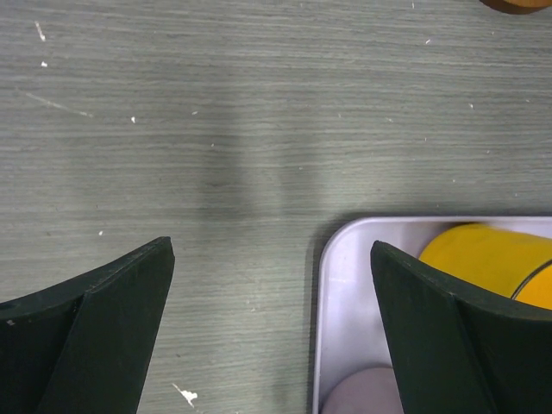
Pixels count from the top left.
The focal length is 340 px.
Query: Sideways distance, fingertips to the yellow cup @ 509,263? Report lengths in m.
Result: Right by 0.121 m
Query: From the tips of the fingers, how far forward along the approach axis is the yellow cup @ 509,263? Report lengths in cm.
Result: 0.5 cm
